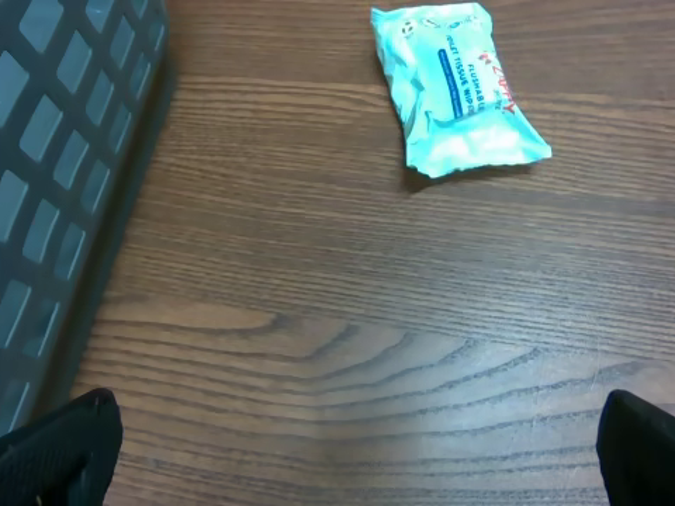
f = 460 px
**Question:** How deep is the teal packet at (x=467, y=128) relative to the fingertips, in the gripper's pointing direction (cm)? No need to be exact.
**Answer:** 18 centimeters in the pointing direction.

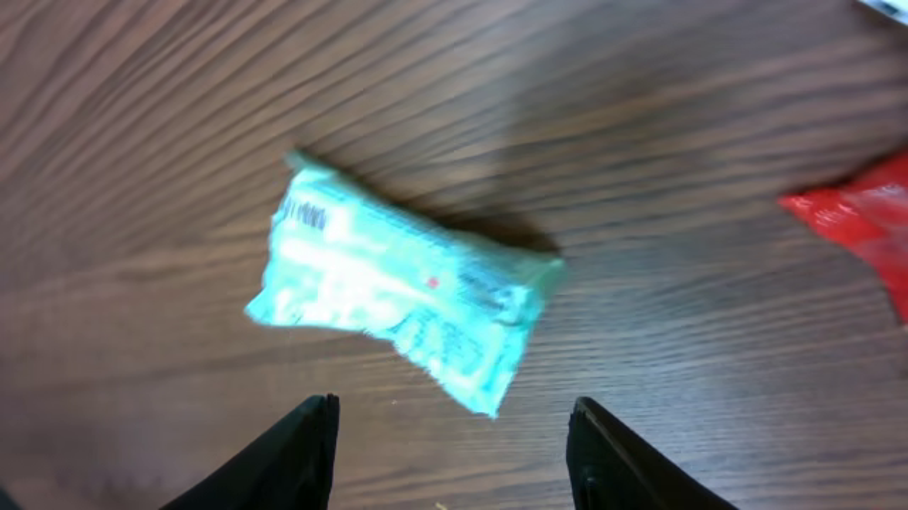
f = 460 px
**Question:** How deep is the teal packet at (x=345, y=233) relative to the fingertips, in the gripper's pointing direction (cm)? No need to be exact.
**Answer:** 10 centimeters in the pointing direction.

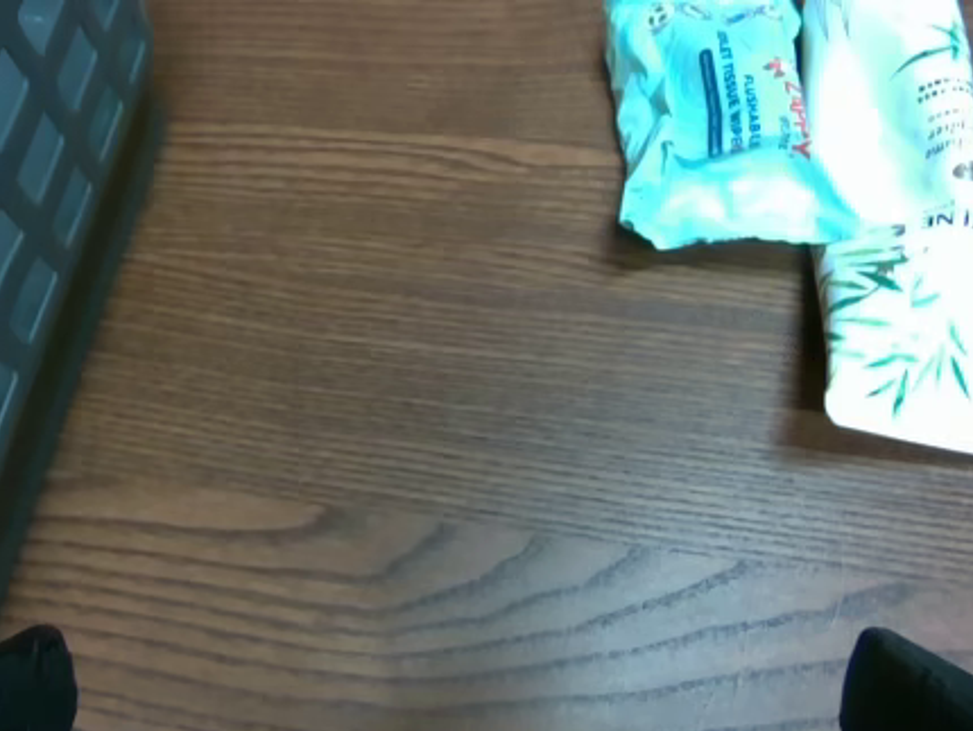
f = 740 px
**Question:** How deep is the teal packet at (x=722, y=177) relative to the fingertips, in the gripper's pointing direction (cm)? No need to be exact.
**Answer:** 18 centimeters in the pointing direction.

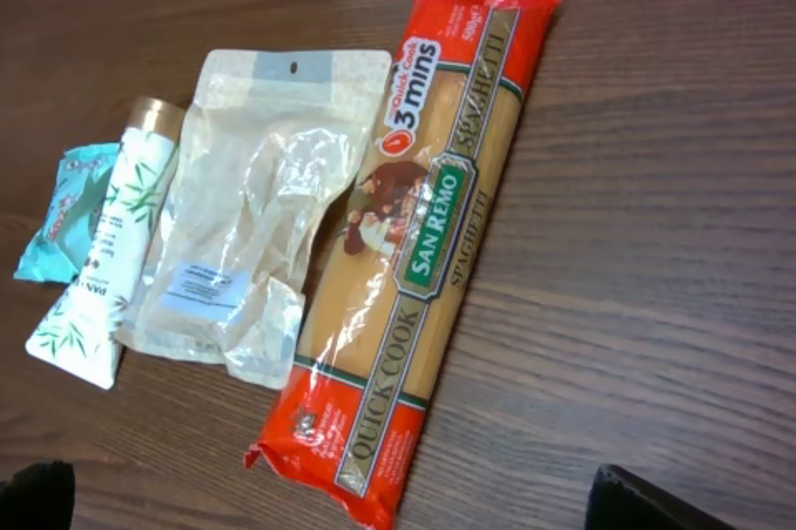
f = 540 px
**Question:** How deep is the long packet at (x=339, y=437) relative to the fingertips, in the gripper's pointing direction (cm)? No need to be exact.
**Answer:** 14 centimeters in the pointing direction.

